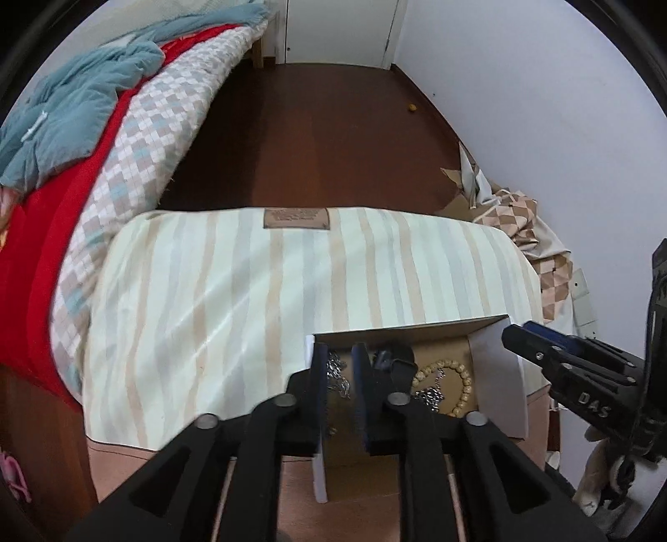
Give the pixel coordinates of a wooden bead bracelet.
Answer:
[448,387]

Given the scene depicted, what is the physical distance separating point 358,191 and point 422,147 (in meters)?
0.514

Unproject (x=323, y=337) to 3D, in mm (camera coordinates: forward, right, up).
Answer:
(179, -8, -39)

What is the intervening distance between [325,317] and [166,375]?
166mm

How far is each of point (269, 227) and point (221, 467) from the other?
0.792 ft

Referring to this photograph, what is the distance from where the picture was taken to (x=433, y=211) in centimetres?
93.4

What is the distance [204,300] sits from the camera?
225 millimetres

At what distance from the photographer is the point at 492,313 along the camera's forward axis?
0.866 feet

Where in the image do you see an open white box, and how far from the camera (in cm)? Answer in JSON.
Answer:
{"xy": [496, 366], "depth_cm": 19.9}

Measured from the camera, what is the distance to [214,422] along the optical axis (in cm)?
6.4

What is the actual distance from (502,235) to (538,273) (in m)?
0.436

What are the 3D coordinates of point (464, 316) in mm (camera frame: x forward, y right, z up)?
(259, 144, -37)

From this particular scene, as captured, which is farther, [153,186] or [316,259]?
[153,186]

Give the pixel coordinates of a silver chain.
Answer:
(338, 377)

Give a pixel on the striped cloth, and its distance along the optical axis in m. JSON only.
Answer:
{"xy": [249, 292], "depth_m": 0.236}

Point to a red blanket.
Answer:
(41,250)

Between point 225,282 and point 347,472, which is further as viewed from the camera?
point 225,282

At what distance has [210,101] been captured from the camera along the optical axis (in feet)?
1.515

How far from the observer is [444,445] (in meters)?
0.064

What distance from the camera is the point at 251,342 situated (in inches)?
8.43

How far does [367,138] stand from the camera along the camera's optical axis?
106.1cm

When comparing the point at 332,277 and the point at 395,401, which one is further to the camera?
the point at 332,277
